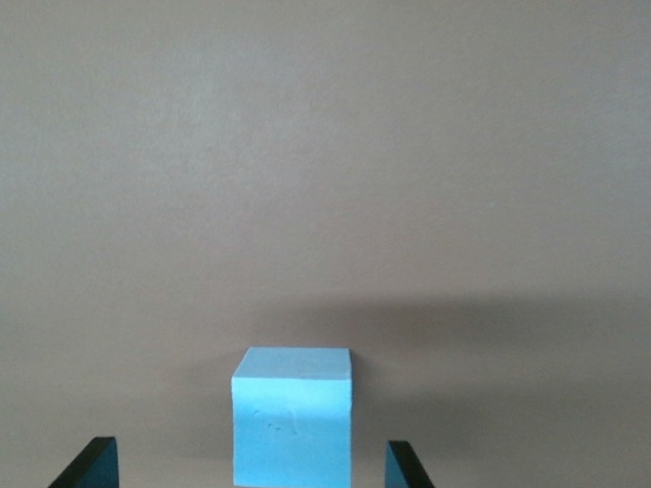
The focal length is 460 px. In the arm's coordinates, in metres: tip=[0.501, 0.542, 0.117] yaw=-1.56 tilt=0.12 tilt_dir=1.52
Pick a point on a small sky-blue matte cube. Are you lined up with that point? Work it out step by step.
Small sky-blue matte cube: pixel (293, 416)
Where the gripper would land: (274, 397)
Gap right in the picture ≈ 0.009 m
Gap up in the picture ≈ -0.009 m
Picture right, in the arm's axes = (cos(yaw), sin(yaw)) = (cos(-1.56), sin(-1.56)) = (0.011, -1.000)
Picture up, in the arm's axes = (-sin(yaw), cos(yaw)) = (1.000, 0.011)
Move = gap right * picture right + gap up * picture up = 0.009 * (0.011, -1.000) + (-0.009) * (1.000, 0.011) = (-0.009, -0.009) m
Target = tip + move = (0.501, 0.542) + (-0.009, -0.009) = (0.492, 0.533) m
Distance to move = sqrt((-0.009)^2 + (-0.009)^2) = 0.013 m
Lined up (within 0.02 m)? 0.013 < 0.02, so yes
